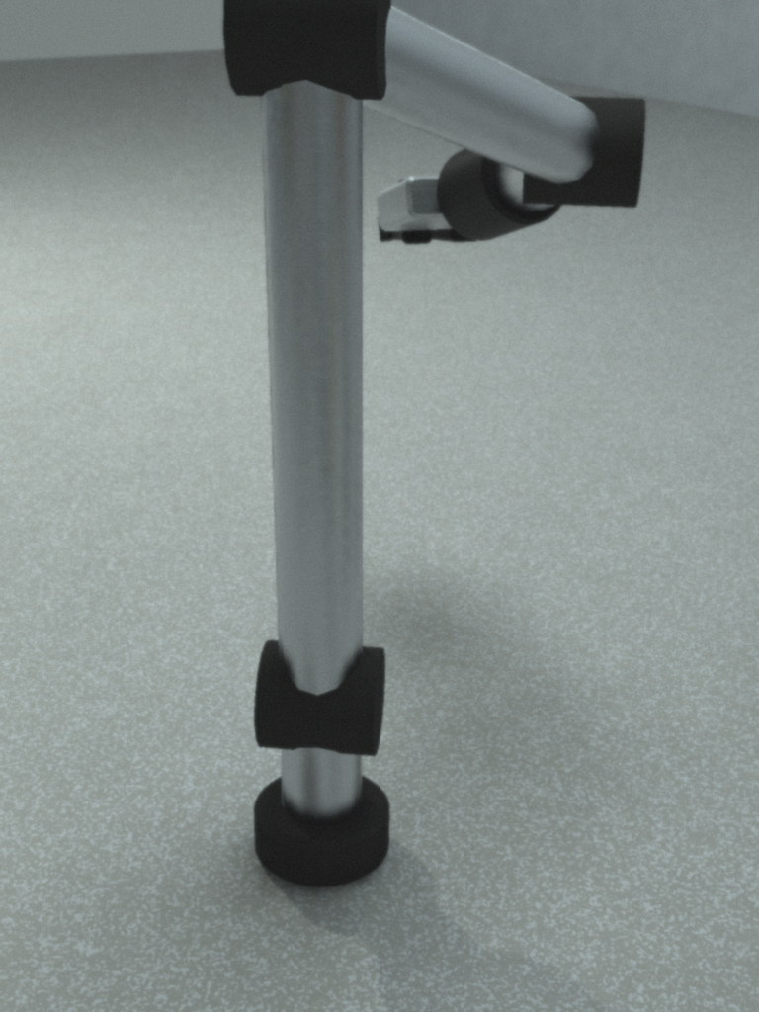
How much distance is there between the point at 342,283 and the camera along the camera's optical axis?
709mm

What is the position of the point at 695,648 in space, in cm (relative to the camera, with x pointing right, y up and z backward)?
(25.3, -11.5, -113.8)

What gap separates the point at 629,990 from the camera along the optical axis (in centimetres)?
78.4

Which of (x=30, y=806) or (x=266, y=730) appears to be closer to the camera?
(x=266, y=730)

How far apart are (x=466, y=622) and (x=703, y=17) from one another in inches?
125.20

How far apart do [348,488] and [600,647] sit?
437 mm

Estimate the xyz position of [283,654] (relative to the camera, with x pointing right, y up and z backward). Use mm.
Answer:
(-56, -86, -823)

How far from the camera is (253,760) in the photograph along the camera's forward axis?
3.229 ft

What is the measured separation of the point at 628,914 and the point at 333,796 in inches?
7.42

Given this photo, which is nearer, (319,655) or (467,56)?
(467,56)

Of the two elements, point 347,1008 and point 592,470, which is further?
point 592,470

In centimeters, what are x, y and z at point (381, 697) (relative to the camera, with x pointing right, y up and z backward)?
(0.2, -11.6, -86.2)

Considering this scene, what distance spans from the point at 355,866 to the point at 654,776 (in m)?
0.237

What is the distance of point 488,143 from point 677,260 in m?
1.617

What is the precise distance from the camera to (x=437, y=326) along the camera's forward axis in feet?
6.412

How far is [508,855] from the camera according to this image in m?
0.892

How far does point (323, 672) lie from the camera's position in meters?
0.814

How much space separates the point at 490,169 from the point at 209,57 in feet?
13.812

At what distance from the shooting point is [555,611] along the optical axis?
3.914 feet

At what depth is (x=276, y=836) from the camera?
0.854 metres

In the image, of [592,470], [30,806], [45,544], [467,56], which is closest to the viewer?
[467,56]

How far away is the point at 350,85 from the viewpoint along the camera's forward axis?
657 millimetres

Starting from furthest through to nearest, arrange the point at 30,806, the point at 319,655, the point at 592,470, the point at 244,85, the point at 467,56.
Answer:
the point at 592,470, the point at 30,806, the point at 319,655, the point at 467,56, the point at 244,85
